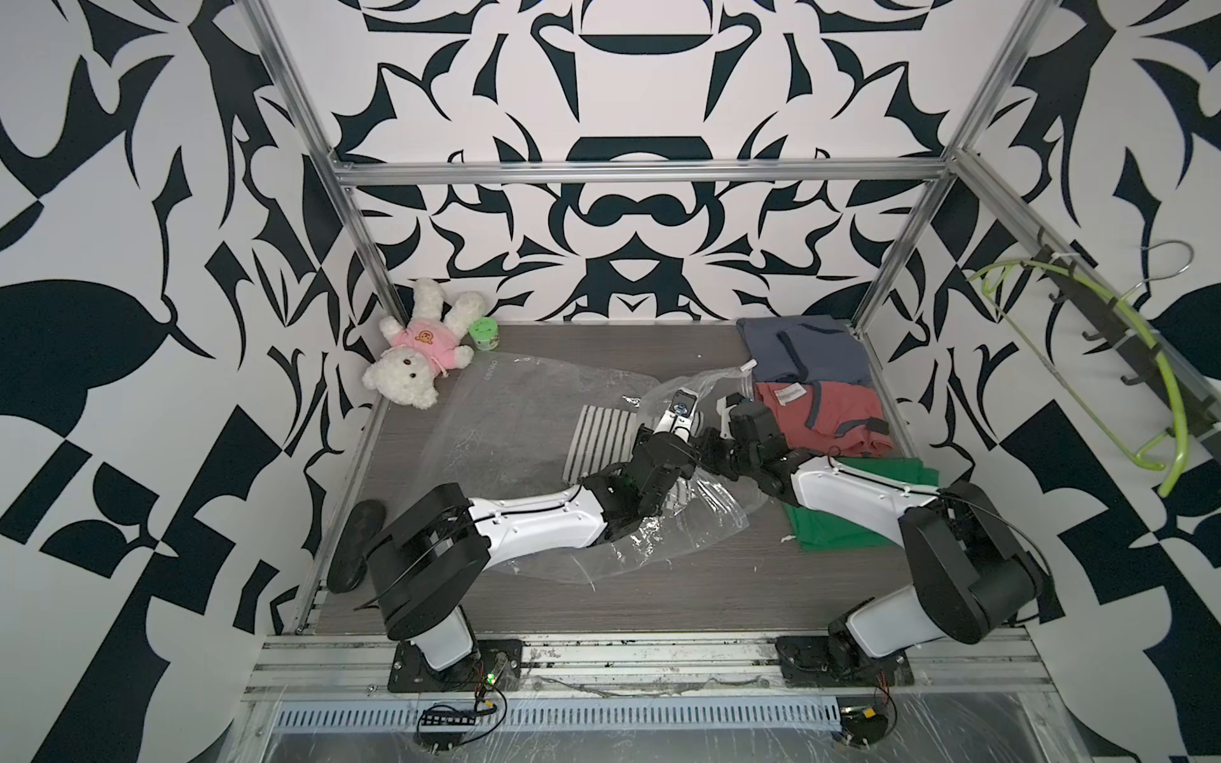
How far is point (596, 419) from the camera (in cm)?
103.3
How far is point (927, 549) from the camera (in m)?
0.456
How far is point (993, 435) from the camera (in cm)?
84.7
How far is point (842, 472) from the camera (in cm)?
59.8
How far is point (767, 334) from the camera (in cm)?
116.7
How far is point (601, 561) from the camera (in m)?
0.859
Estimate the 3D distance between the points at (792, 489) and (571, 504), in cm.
30.2
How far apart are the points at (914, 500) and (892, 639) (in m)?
0.210
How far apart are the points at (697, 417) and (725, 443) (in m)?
0.163
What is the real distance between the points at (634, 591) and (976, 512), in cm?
53.8
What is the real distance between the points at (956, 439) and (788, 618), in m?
0.490
